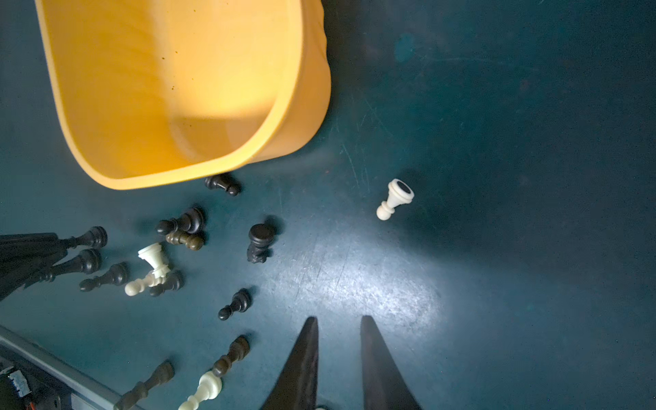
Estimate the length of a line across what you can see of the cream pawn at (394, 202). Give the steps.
Actual span ≈ 2.5 cm
Edges: (386, 220), (404, 183)
Span in the image = sqrt((404 - 386)^2 + (220 - 183)^2) = 41 px
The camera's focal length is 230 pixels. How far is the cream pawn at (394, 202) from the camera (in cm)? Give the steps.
Depth = focal length * actual span / span in the image = 230 * 2.5 / 41 = 14.0 cm
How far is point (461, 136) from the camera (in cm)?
13.3
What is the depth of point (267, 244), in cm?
17.1
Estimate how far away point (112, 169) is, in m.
0.138
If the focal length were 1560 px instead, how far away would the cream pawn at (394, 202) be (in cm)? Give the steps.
Depth = focal length * actual span / span in the image = 1560 * 2.5 / 41 = 95.1 cm
